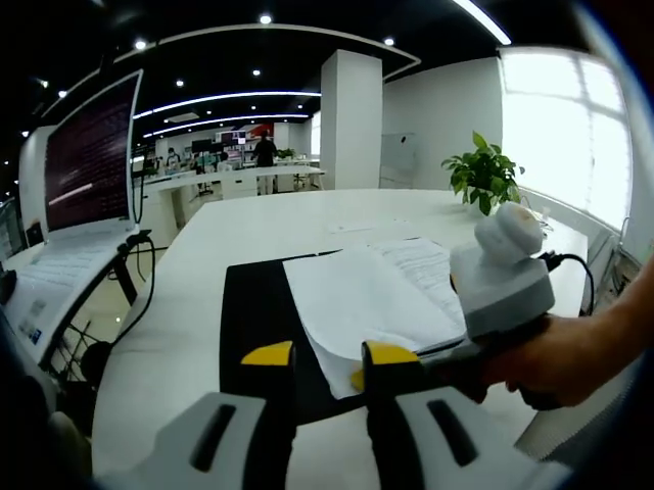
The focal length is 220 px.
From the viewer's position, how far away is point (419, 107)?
273.9 centimetres

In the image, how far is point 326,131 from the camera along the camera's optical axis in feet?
9.279

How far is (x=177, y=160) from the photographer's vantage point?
4.339 m

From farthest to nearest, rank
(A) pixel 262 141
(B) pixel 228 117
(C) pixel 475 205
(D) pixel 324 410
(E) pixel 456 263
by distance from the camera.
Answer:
(B) pixel 228 117
(A) pixel 262 141
(C) pixel 475 205
(D) pixel 324 410
(E) pixel 456 263

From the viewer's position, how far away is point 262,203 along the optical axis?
87.0 cm

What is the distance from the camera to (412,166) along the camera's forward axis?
304.6 cm

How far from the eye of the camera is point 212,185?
15.810ft

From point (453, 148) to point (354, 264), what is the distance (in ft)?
9.461

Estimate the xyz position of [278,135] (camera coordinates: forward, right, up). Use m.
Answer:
(5.931, -1.576, 3.391)

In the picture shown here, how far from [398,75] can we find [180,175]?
16.406 feet

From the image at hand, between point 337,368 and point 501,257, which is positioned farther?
point 337,368

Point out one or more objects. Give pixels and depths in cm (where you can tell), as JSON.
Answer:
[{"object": "square white pillar", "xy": [351, 123], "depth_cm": 257.9}, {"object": "potted plant", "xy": [486, 177], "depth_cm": 68.4}, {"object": "tall window", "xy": [562, 133]}]

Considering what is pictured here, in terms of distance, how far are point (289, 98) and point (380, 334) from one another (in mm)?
6736

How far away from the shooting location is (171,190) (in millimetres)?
2118

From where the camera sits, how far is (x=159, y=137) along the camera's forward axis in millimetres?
4588

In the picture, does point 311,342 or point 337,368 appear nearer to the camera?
point 337,368

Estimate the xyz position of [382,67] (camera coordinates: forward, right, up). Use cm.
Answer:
(296.4, 101.3, 335.9)

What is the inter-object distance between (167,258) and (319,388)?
0.463 m
